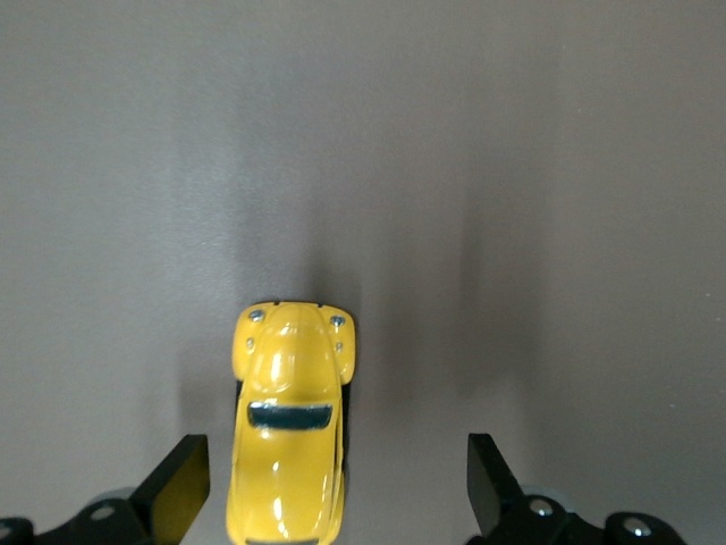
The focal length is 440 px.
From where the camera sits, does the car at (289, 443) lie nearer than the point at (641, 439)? yes
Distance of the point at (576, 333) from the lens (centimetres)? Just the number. 20.2
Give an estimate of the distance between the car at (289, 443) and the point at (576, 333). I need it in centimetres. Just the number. 13.6
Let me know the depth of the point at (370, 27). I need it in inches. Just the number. 7.3
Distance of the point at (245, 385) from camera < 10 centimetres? no
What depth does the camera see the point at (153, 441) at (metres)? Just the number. 0.185
